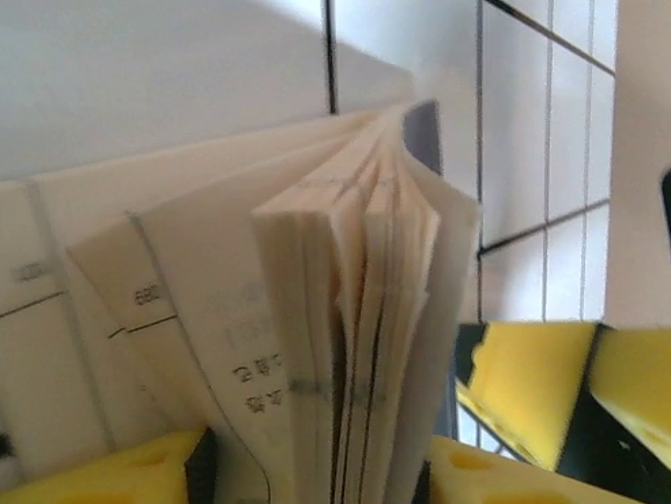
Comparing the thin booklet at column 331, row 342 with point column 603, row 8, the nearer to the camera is the thin booklet at column 331, row 342.
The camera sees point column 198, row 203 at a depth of 9 cm.
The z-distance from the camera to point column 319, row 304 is 7 cm.
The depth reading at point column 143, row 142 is 9 cm.
